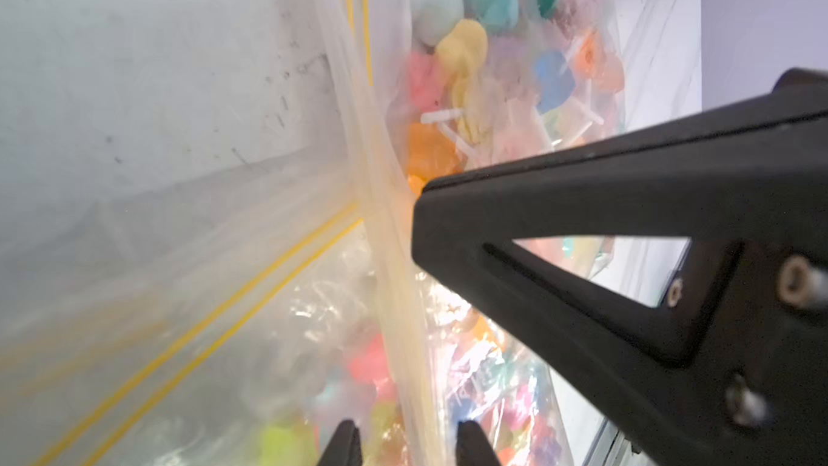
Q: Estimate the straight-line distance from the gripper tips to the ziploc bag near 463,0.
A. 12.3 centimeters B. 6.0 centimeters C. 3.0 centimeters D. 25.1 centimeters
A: A
